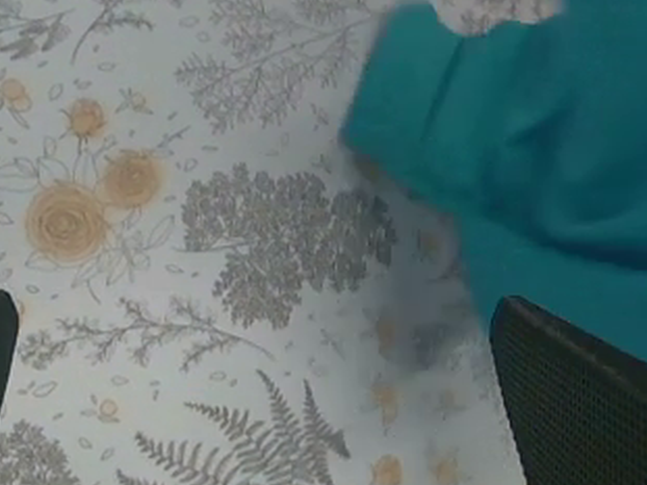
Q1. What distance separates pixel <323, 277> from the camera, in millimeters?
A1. 459 millimeters

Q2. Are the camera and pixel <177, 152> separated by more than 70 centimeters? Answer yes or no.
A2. no

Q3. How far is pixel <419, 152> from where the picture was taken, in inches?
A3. 18.0 inches

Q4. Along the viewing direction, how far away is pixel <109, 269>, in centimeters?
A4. 40.2 centimeters

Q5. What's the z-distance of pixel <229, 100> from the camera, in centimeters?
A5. 44.8 centimeters

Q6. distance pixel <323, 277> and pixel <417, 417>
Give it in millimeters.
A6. 97 millimeters

